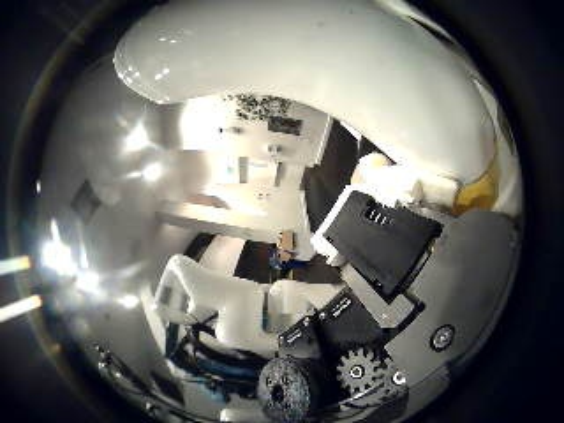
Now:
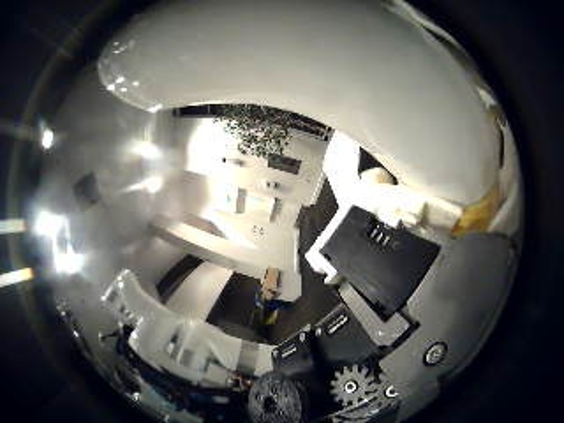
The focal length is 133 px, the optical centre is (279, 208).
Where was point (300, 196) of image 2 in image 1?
[304, 157]
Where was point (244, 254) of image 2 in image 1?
[255, 222]
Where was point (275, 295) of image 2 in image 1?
[293, 255]
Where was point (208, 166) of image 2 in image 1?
[206, 140]
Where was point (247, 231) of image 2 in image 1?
[253, 199]
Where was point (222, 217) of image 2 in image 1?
[226, 189]
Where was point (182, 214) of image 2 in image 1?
[186, 194]
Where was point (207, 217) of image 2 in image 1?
[211, 192]
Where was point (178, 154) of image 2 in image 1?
[174, 133]
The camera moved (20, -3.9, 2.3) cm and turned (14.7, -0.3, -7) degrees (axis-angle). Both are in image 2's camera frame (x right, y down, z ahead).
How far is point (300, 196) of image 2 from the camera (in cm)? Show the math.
In image 1: (304, 157)
Lens distortion: small
With the camera's turn undone = (304, 157) rotated by (-14.7, 0.3, 7) degrees = (307, 196)
Parallax in x = 307 − 300 = 7 px, too small to triangulate
Depth ≈ 330.4 cm
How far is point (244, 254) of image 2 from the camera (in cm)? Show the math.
In image 1: (255, 222)
Lens distortion: small
With the camera's turn undone = (255, 222) rotated by (-14.7, 0.3, 7) degrees = (251, 255)
Parallax in x = 251 − 244 = 7 px, too small to triangulate
Depth ≈ 287.0 cm
